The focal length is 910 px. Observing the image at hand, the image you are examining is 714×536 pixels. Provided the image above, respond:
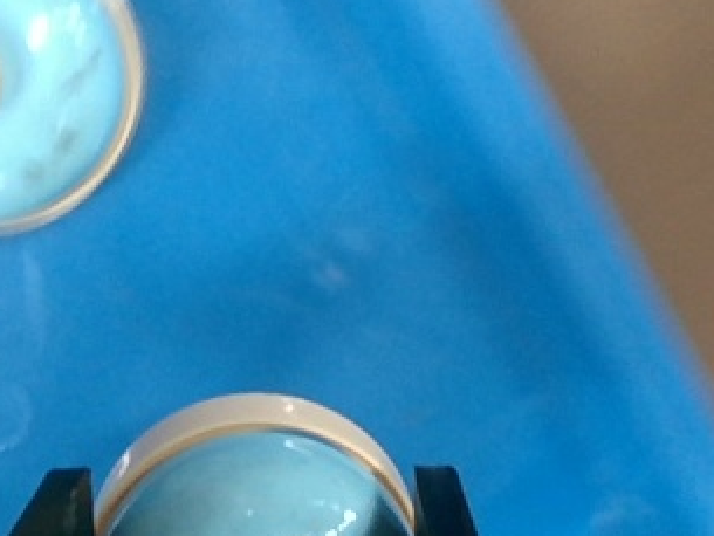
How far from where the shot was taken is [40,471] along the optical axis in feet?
0.70

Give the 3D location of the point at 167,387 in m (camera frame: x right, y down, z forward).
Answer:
(-0.045, 0.028, 0.214)

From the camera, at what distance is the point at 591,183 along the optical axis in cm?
22.1

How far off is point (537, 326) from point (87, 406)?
106 millimetres

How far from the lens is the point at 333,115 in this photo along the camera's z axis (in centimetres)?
20.6

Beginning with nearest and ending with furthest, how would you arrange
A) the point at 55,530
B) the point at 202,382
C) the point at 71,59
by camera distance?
the point at 55,530 → the point at 71,59 → the point at 202,382

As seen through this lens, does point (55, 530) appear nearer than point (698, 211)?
Yes

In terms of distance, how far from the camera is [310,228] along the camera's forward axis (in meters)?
0.21

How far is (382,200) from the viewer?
0.21m

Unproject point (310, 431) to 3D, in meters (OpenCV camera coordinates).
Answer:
(-0.008, 0.028, 0.161)

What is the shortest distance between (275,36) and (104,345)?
0.08 meters

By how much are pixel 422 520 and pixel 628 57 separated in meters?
0.13

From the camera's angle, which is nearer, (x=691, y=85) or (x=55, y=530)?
(x=55, y=530)

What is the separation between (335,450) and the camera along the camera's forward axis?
6.20 inches

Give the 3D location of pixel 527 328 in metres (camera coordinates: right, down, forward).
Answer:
(0.040, 0.014, 0.218)

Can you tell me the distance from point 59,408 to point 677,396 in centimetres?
13.8

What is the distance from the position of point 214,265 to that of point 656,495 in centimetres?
11.3

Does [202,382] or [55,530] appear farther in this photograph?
[202,382]

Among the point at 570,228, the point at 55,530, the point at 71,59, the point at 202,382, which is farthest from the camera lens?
the point at 202,382

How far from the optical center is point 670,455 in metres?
0.20

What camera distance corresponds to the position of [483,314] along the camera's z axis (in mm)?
220

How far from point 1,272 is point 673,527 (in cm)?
16.3

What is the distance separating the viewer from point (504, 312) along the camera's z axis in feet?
0.72
